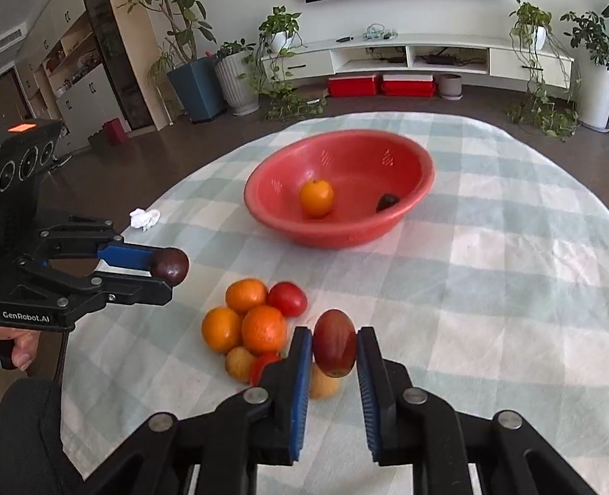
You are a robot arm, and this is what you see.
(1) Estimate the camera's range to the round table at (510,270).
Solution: 0.24 m
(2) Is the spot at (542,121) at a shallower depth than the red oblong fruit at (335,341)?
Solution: No
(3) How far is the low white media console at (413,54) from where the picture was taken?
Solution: 1.67 m
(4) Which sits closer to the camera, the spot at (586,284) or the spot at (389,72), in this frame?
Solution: The spot at (586,284)
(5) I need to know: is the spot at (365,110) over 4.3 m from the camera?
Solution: No
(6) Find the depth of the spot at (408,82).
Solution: 1.79 m
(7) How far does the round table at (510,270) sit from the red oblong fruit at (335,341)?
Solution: 0.21 m
